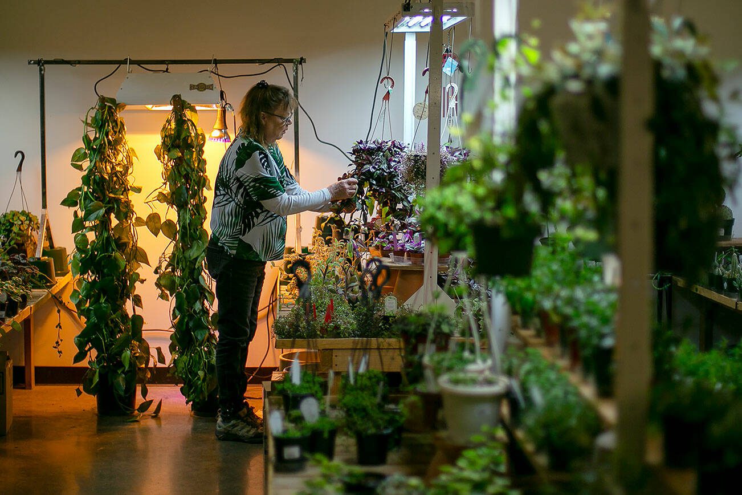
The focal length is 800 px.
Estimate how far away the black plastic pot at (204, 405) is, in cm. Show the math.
Endpoints: (190, 405), (218, 405)
Actual size: about 17.0 cm
Apparent size = 218 - 190 = 28 px
Distance = focal length * actual size / apparent size = 800 * 17.0 / 28 = 485.7 cm
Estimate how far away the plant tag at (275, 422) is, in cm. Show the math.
Endpoints: (275, 409), (276, 435)
Actual size: about 6.9 cm
Apparent size = sqrt((276 - 275)^2 + (435 - 409)^2) = 26 px
Distance = focal length * actual size / apparent size = 800 * 6.9 / 26 = 212.3 cm
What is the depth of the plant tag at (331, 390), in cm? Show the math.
Endpoints: (332, 369), (328, 411)
Actual size: about 12.8 cm
Apparent size = sqrt((332 - 328)^2 + (411 - 369)^2) = 42 px
Distance = focal length * actual size / apparent size = 800 * 12.8 / 42 = 243.8 cm
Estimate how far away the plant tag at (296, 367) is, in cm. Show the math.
Endpoints: (297, 352), (297, 385)
Actual size: about 10.5 cm
Apparent size = 385 - 352 = 33 px
Distance = focal length * actual size / apparent size = 800 * 10.5 / 33 = 254.5 cm
